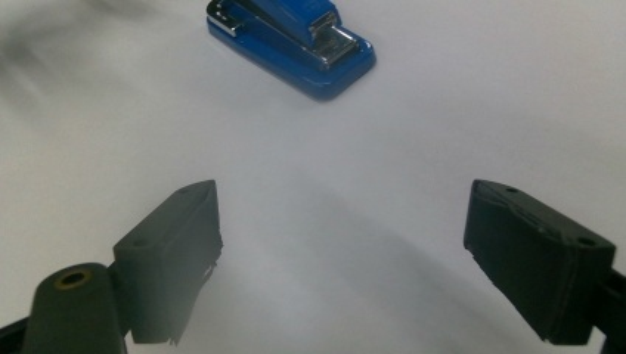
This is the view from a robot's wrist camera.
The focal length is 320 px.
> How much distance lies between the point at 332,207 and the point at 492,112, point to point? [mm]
about 96 millimeters
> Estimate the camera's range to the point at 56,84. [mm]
about 239 millimeters
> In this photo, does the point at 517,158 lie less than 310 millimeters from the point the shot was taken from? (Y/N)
Y
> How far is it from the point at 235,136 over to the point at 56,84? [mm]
about 165 millimeters
